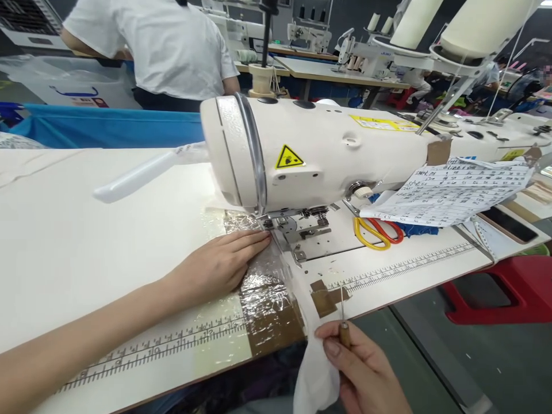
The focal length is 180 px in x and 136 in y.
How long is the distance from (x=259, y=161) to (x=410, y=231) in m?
0.359

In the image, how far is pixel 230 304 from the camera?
0.819ft

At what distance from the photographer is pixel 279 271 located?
0.267 meters

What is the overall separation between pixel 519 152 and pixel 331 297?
1.119 feet

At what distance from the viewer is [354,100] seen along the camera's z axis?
152.2cm

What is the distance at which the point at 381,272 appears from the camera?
0.270 meters

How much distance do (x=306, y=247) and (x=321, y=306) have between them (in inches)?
4.29

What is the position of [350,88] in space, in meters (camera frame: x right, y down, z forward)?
(0.726, -1.528, 1.647)

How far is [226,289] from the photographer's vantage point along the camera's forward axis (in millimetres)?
229

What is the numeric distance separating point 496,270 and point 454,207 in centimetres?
87.6

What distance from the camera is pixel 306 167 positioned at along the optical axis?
128mm

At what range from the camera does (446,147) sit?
142 millimetres

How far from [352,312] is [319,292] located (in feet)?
0.179

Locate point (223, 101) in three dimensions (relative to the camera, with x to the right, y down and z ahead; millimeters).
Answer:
(-31, -88, 121)

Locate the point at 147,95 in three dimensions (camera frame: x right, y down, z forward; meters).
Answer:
(-0.553, -0.660, 0.929)

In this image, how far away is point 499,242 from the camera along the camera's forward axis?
0.300 m

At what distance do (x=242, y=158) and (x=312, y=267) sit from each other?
24.3 centimetres

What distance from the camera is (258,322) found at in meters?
0.233
